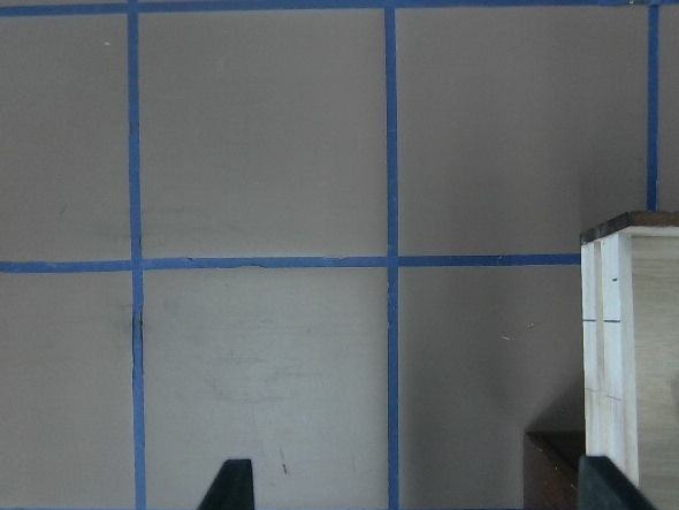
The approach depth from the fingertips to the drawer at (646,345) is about 22.0 cm.
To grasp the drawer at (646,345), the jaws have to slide right.
